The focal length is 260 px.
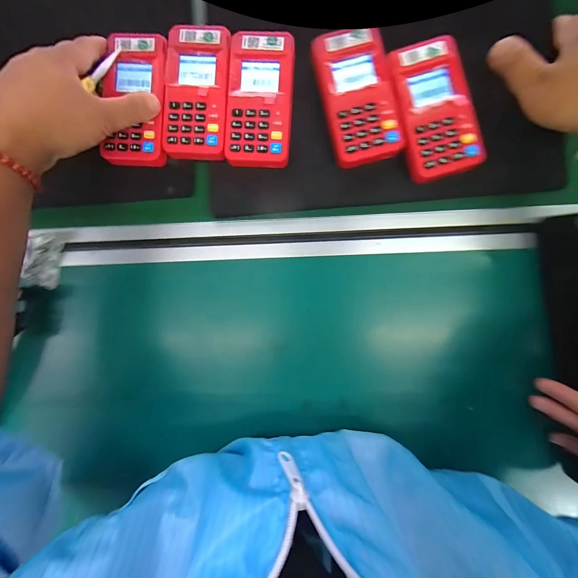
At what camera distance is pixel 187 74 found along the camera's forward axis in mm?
255

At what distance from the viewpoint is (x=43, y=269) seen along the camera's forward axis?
0.277 metres

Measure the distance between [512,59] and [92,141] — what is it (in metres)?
0.361

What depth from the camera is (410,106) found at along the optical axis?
24.2cm

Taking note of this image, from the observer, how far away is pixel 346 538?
13.8cm

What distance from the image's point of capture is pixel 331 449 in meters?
0.211

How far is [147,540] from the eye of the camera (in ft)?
0.506

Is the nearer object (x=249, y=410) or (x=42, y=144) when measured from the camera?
(x=42, y=144)

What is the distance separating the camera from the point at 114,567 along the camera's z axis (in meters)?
0.136

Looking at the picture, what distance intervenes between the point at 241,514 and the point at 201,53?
37.5 centimetres

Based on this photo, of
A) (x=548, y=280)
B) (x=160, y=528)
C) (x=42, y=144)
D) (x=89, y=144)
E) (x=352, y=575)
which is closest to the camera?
(x=352, y=575)

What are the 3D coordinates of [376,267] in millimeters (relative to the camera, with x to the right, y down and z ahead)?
(166, -41, 505)

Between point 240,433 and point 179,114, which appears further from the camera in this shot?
point 240,433

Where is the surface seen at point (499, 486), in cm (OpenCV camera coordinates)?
(15.6, 14.6, 19.6)

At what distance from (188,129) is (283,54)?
11.3 cm

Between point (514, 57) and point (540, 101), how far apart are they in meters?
0.045

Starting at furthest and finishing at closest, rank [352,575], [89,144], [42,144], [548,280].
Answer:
[548,280], [89,144], [42,144], [352,575]

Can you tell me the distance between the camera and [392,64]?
24.3cm

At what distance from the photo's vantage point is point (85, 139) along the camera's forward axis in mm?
217

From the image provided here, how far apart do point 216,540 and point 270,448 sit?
68 millimetres

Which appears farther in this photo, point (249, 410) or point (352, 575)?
point (249, 410)

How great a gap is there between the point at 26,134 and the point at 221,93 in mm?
158

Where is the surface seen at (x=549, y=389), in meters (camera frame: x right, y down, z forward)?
(0.230, 0.088, 0.233)
